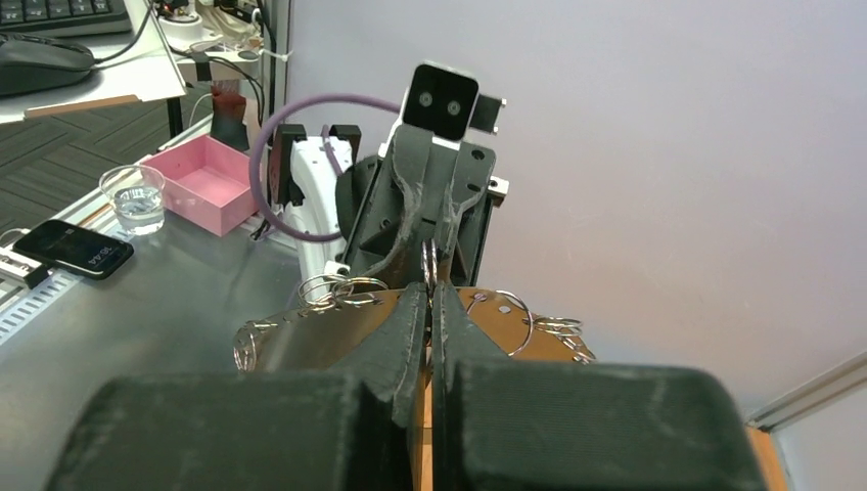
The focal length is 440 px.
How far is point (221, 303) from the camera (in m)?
0.691
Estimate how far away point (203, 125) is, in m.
0.989
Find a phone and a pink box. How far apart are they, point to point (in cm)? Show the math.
Phone: pixel (71, 248), depth ≈ 67.0 cm
Pink box: pixel (202, 166), depth ≈ 87.9 cm
Difference in the image plane ≈ 18.9 cm
Depth difference = 87.9 − 67.0 = 20.9 cm
Distance = √(difference in the image plane² + depth difference²) = √(18.9² + 20.9²) = 28.2 cm
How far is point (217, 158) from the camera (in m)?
0.868
